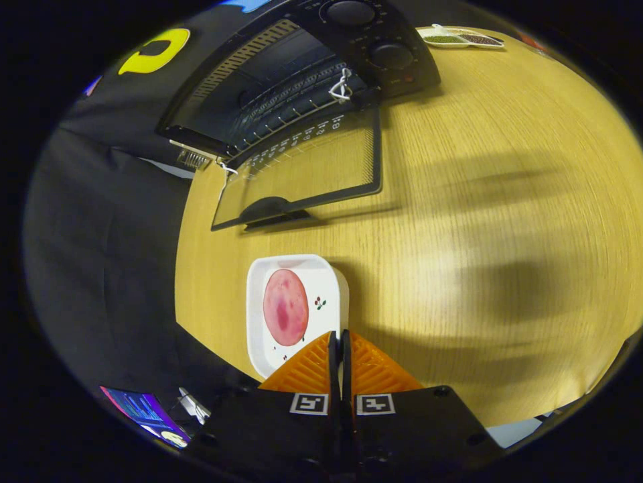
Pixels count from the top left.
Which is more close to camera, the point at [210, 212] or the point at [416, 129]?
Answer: The point at [416, 129].
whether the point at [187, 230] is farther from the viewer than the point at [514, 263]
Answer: Yes.
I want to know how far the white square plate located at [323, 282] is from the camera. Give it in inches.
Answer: About 6.6 in.
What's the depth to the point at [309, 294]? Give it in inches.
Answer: About 6.9 in.
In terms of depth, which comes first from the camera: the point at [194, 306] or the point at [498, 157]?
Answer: The point at [498, 157].
